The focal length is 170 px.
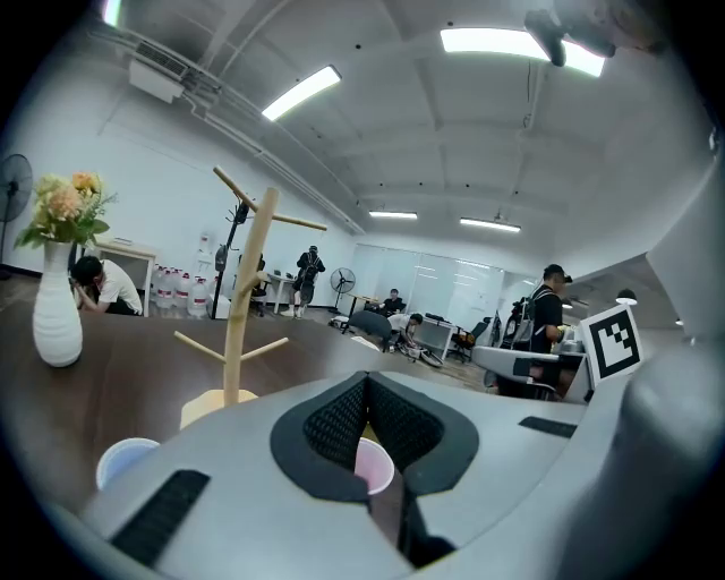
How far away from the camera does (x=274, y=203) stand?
17.0 centimetres

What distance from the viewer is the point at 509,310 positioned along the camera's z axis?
3.405m

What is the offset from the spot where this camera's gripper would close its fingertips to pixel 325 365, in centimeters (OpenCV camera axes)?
(-12.0, 17.3, 36.0)

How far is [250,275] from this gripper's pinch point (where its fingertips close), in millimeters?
161

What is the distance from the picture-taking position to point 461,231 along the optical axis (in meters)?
4.122

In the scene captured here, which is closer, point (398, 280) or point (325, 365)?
point (325, 365)

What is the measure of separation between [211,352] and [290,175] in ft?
11.944

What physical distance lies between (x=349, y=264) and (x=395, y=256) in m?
1.587

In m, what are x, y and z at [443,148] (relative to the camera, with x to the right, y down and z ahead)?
(1.408, -2.472, 2.370)

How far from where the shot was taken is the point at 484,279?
3.715m

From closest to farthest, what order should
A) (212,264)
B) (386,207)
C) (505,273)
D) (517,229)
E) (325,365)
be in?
(325,365), (212,264), (517,229), (505,273), (386,207)

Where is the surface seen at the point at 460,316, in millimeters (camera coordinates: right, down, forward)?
(2345, 693, 3809)

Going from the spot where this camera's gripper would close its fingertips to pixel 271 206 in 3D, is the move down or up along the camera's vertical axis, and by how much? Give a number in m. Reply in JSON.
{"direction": "up", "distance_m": 0.145}

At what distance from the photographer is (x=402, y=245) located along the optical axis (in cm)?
476.4

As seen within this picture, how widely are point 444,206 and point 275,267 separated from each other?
14.281 ft

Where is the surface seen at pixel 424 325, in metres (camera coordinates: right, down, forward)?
(1.444, 0.901, 3.923)

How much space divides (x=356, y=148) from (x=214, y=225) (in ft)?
9.655

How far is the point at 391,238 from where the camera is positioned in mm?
4952

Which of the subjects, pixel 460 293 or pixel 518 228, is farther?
pixel 460 293

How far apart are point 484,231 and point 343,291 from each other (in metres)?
4.273

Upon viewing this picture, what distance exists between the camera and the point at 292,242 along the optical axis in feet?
12.027

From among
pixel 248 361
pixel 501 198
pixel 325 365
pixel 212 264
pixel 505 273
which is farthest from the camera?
pixel 505 273

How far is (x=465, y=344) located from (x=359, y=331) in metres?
2.241

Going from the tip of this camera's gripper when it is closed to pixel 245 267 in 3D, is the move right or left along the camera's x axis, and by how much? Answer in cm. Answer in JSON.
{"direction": "left", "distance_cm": 13.7}

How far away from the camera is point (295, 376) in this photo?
365mm

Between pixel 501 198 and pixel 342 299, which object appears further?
pixel 342 299

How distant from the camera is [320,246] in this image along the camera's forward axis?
437.8 centimetres
